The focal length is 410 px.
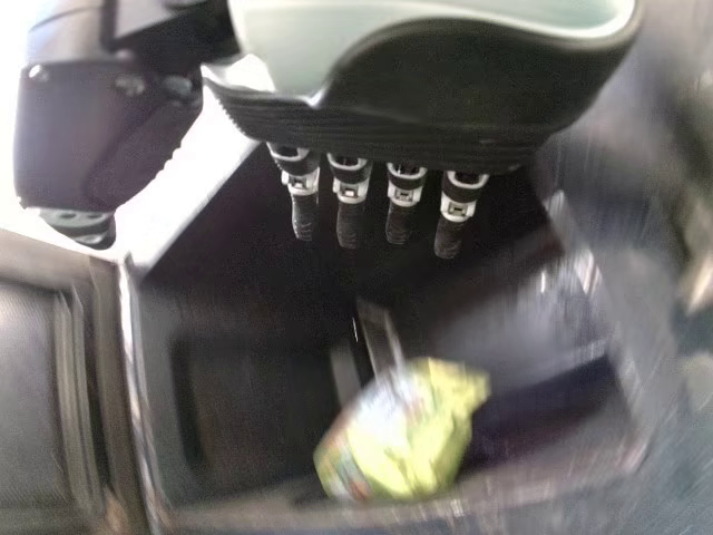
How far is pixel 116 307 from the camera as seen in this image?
0.298 m

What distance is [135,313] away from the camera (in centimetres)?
30.0

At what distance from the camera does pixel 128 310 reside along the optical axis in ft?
0.984

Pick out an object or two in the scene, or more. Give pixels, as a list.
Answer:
- blurred packet (407, 428)
